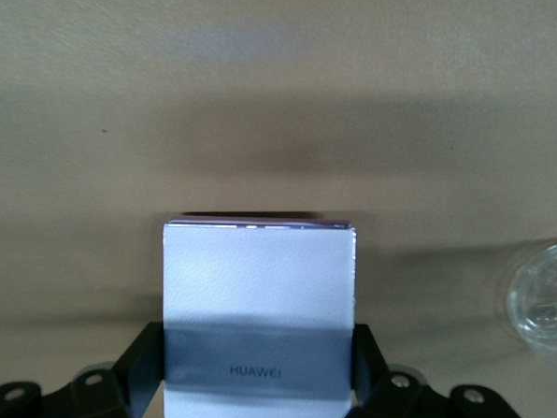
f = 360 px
1. Quick one: depth of point (412, 10)?
About 13.6 centimetres
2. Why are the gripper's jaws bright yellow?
They are not yellow; they are black.
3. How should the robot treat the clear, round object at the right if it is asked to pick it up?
Grip it gently and keep it upright.
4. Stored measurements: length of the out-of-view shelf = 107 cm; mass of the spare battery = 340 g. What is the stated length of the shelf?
The stated length of the shelf is 107 cm.
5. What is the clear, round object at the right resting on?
The clear, round object is resting on the beige surface.
